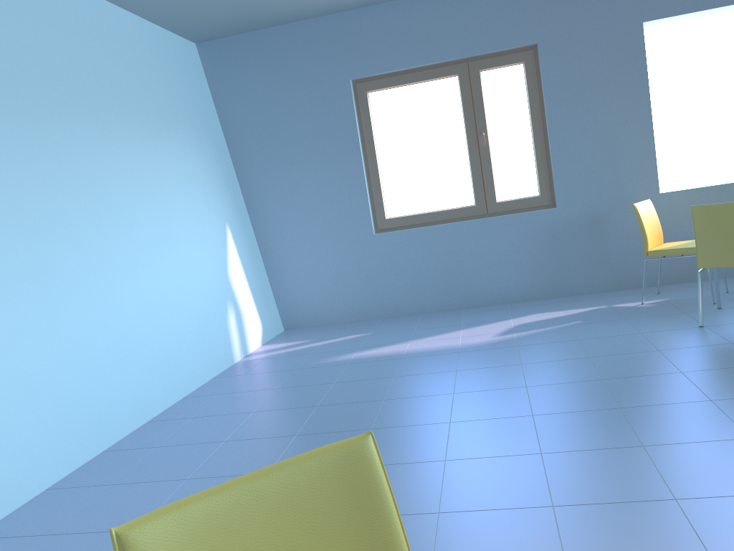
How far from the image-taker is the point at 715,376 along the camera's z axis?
2.83 metres

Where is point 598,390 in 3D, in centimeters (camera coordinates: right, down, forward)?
(105, 52, 288)

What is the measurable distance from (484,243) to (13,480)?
12.0ft

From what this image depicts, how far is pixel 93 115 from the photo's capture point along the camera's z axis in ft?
11.7

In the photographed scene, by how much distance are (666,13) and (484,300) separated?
2510 mm

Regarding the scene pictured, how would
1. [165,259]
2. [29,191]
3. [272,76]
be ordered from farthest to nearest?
[272,76] → [165,259] → [29,191]

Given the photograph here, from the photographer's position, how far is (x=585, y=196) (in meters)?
4.93

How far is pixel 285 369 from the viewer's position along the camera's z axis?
4.15 m

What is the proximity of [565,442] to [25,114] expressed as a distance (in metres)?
2.80

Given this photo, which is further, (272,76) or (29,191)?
(272,76)

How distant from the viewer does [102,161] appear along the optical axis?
11.5 ft

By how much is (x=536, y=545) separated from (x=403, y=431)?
1.05 m

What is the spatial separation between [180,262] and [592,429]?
106 inches

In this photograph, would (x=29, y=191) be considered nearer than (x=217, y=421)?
Yes

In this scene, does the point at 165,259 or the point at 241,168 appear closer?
the point at 165,259

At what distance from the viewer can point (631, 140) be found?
4819mm

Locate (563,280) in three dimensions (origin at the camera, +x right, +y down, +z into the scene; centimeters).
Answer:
(157, 4, 506)

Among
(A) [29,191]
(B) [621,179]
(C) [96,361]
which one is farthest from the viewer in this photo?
(B) [621,179]

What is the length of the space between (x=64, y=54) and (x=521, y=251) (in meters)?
3.45

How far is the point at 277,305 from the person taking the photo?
18.1 feet

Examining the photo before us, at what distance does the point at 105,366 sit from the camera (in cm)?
320

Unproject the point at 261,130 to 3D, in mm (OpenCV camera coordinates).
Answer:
(-883, -1212, 5308)

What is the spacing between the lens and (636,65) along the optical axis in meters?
4.74
